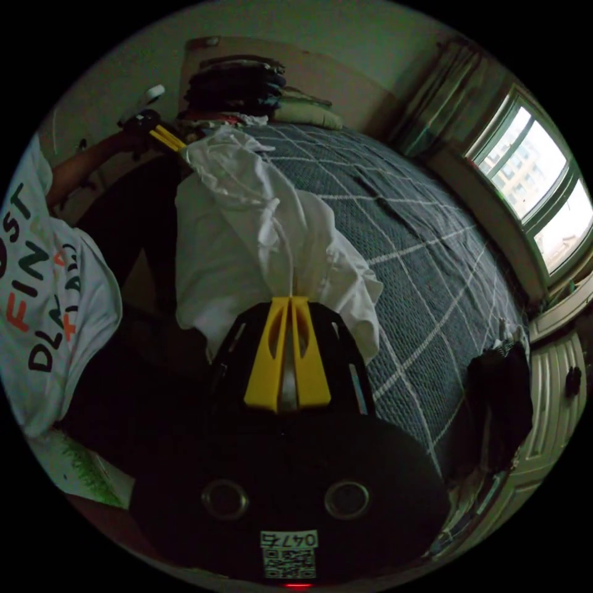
Q: Which is the more faraway one, the surface at (162, 278) or the surface at (350, 217)?
A: The surface at (162, 278)
Q: Is the surface at (367, 167) at a shallower depth than the surface at (274, 149)?
A: No
Q: Looking at this photo, what's the depth of the surface at (364, 237)? No need to be exact.
A: 42 cm
Q: How far off is the surface at (317, 160) from whoever took this picture? No need to be exact.
A: 57 cm
Q: Estimate how far from the lens the surface at (448, 340) is. No need to be exact.
A: 39 cm
